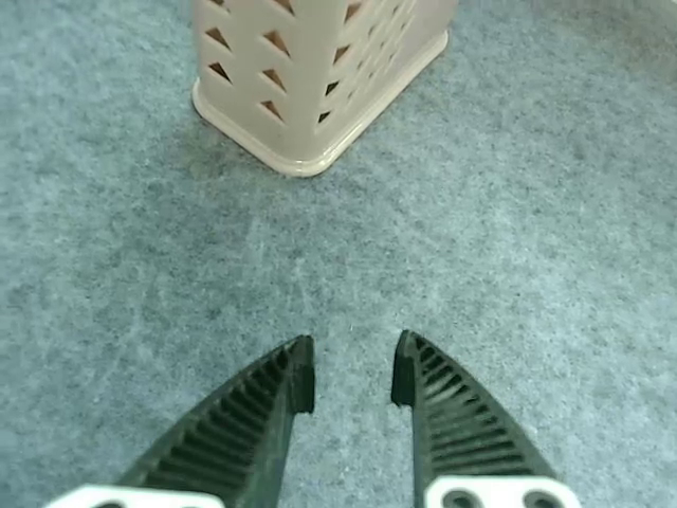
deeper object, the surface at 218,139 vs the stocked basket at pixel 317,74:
The surface at 218,139.
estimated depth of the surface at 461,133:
241 mm.
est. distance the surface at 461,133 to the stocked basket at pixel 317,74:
103 mm.
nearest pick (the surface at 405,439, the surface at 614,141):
The surface at 405,439.
